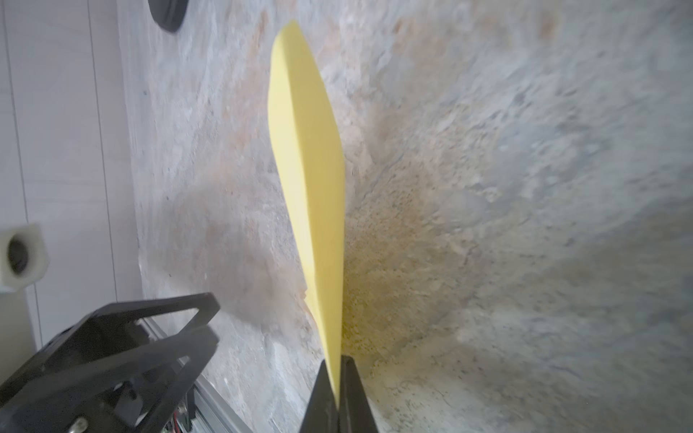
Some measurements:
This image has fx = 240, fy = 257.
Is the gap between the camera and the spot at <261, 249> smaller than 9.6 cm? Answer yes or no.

no

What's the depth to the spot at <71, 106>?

Somewhere near 55.1 cm.

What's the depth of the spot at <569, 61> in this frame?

Estimated at 7.3 cm.

